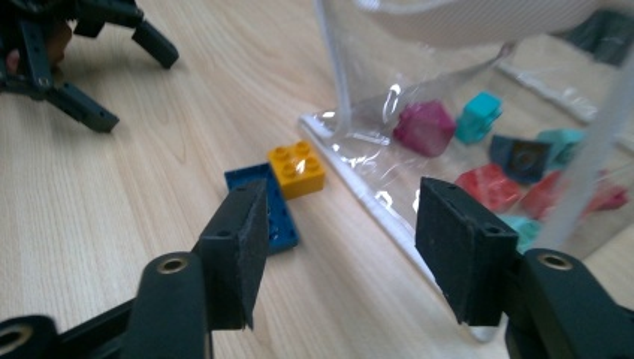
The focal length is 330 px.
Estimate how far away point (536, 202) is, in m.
0.226
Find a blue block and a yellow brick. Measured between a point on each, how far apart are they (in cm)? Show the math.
Blue block: at (483, 108), depth ~ 25.7 cm
Yellow brick: at (296, 165), depth ~ 22.0 cm
Offset across the image ~ 15.4 cm
Depth offset = 25.7 - 22.0 = 3.7 cm
Total distance = sqrt(offset across the image**2 + depth offset**2) = sqrt(15.4**2 + 3.7**2) = 15.8 cm
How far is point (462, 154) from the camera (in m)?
0.264
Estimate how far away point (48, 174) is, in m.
0.224
